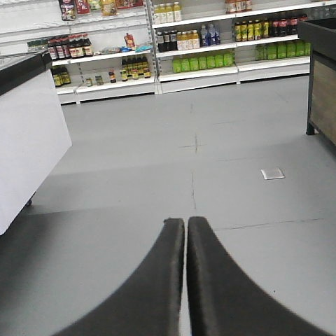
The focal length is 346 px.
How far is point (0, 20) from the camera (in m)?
4.032
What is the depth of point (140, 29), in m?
4.022
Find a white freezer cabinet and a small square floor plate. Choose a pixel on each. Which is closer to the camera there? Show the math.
White freezer cabinet: pixel (10, 140), depth: about 134.3 cm
Small square floor plate: pixel (272, 173), depth: about 202.8 cm
Comparison: 134.3 < 202.8
Closer: white freezer cabinet
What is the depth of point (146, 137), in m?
2.785
